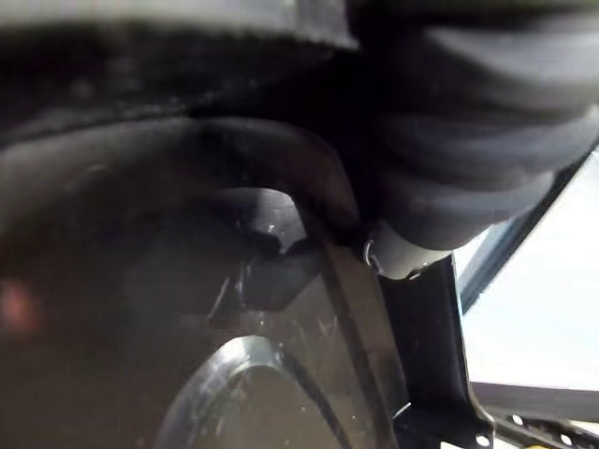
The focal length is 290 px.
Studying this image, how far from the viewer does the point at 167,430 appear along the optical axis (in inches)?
2.82

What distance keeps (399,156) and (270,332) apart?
0.211 ft

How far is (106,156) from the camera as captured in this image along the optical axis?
63mm

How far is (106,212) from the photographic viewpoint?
6.3cm

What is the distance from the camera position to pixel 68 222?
0.06 m

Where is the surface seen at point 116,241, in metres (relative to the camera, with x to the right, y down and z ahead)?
(-0.042, 0.000, 0.065)

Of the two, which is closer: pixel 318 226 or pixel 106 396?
pixel 106 396

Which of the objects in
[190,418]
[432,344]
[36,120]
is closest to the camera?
[36,120]

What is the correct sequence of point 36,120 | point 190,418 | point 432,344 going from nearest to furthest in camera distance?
point 36,120 → point 190,418 → point 432,344

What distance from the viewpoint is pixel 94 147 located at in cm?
6.1

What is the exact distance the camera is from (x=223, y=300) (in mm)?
82

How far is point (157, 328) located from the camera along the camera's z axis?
71 mm

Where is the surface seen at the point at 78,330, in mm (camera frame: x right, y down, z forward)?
(-47, 18, 60)

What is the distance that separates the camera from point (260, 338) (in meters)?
0.09

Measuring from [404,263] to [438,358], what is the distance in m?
0.10

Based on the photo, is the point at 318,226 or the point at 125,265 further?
the point at 318,226

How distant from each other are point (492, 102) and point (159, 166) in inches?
2.79

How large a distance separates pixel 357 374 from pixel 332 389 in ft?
0.07

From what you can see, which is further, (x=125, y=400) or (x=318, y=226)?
(x=318, y=226)

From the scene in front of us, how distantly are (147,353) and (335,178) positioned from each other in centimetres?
6.8

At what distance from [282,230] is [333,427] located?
9.3cm

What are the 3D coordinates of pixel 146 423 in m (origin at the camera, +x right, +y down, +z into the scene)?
(-0.037, 0.042, 0.068)

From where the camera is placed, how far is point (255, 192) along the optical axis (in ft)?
0.28
